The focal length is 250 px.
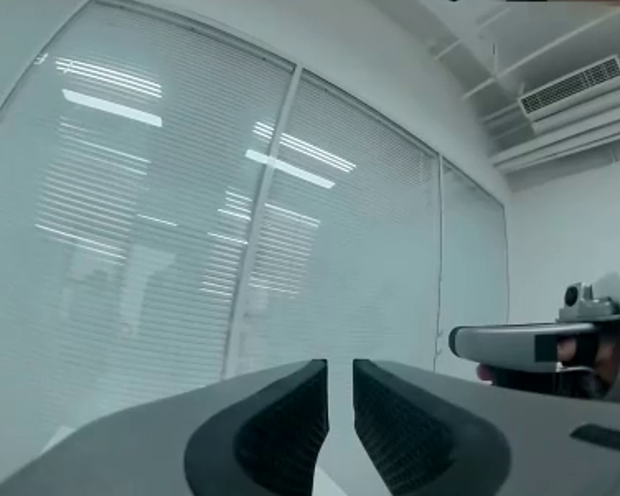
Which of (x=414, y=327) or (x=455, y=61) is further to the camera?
(x=455, y=61)

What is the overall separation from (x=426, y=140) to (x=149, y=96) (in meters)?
1.509

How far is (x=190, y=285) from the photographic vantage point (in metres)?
0.787

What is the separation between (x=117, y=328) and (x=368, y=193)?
1137 millimetres

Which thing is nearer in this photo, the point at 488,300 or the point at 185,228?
the point at 185,228

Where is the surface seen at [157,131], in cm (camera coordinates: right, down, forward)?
(-55.1, -41.2, 77.4)

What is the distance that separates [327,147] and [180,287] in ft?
2.771

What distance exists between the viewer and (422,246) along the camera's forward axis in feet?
4.213

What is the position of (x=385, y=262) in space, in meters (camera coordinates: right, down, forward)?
(0.356, 0.072, 1.147)

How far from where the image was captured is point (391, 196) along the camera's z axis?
4.042ft

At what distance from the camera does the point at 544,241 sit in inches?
63.29

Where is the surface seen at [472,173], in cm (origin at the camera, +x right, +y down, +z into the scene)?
(126.5, -58.3, 166.7)

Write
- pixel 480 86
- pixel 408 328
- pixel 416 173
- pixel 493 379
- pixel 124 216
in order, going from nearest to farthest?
pixel 493 379, pixel 124 216, pixel 408 328, pixel 416 173, pixel 480 86

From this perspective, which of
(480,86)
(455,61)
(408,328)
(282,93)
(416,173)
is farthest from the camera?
(455,61)

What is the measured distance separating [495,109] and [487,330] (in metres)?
2.856

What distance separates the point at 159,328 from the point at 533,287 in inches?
98.27

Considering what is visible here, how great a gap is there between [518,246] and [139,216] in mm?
2635

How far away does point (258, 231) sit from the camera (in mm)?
878

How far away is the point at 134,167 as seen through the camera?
2.394ft

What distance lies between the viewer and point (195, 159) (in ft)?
2.734

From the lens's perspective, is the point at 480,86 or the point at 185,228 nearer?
the point at 185,228

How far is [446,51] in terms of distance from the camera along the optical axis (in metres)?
1.521

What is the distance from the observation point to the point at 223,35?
0.907m
